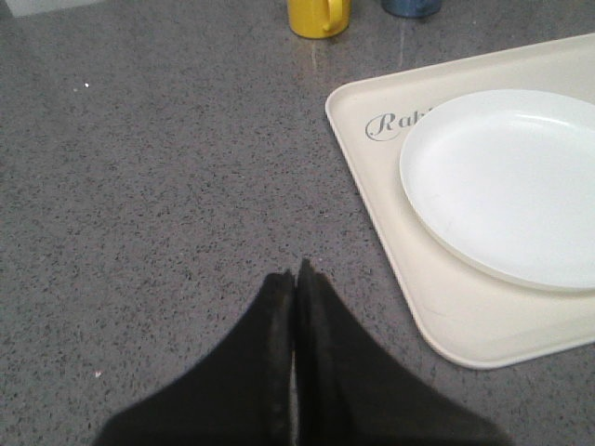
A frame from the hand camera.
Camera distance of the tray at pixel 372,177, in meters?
0.356
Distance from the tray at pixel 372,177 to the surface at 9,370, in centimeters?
27.3
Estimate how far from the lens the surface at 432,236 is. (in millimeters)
308
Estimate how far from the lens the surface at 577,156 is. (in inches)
13.9
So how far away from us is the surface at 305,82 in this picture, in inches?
17.7
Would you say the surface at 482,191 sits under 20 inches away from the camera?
yes
